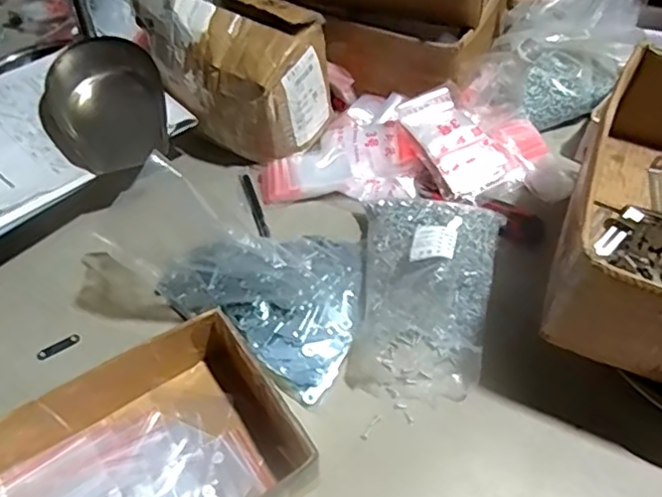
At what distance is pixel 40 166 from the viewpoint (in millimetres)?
671

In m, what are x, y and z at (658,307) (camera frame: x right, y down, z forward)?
(0.241, 0.043, 0.444)

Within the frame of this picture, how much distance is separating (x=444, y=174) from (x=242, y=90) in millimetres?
256

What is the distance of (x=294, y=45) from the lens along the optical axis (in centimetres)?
67.7

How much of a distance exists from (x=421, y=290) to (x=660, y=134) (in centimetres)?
32.3

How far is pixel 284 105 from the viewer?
709 millimetres

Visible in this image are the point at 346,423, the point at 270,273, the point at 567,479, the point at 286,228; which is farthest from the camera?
the point at 286,228

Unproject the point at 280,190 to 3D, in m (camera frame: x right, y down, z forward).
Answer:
(-0.062, -0.072, 0.745)

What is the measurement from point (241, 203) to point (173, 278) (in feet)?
0.441

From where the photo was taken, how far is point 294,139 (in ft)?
2.479

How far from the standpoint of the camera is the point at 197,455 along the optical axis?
1.782ft

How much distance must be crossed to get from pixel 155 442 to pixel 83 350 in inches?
5.50

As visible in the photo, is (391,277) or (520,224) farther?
(520,224)

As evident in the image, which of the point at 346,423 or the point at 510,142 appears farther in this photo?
the point at 510,142

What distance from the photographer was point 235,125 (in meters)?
0.721

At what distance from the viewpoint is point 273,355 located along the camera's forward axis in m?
0.590

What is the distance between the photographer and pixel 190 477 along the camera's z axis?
52.8 centimetres

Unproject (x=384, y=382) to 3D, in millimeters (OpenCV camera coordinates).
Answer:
(53, 133, 600)

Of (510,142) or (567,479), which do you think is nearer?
(567,479)

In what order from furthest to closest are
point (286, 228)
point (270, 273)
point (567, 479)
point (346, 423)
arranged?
point (286, 228), point (270, 273), point (346, 423), point (567, 479)

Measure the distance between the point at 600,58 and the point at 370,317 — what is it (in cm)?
48.0

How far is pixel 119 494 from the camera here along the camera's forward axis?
501 mm

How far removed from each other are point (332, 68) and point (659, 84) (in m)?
0.386
